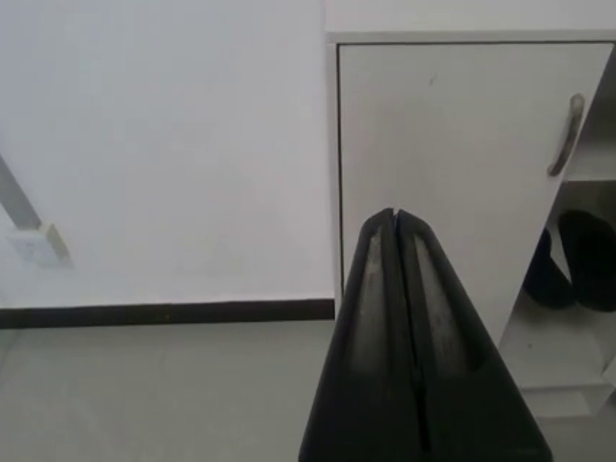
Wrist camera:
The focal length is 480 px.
Prompt: I need the actual distance from the spot at (241,155) to the spot at (74,57), not the on-screen one. In inches, please. Roughly is fine. Digits only.
Response: 10

Prompt: I need the actual distance from the spot at (255,64) to the spot at (182,163), not the on-screen one. In inches, please. Roughly is fine. Digits only.
Response: 8

Prompt: I need the actual distance from the spot at (284,121) to the spot at (270,314), not the on-screen one. In inches, please. Roughly is fine. Digits only.
Response: 18

Prompt: Is it the case that the spot at (270,314) is closer to the camera than the spot at (255,64)?
Response: no

Prompt: Depth to the spot at (546,267), please. In inches, please. Roughly is fine. Digits only.
Response: 28

Prompt: Guess how far the spot at (284,121) is from the lens. In inches, please. Roughly is fine. Digits only.
Response: 29

Prompt: Find the depth of the spot at (74,57). In inches, please. Roughly is fine. Digits only.
Response: 27

Prompt: What's the distance to the spot at (182,163) from the camera position? In inches, please. Roughly is fine. Digits only.
Response: 32

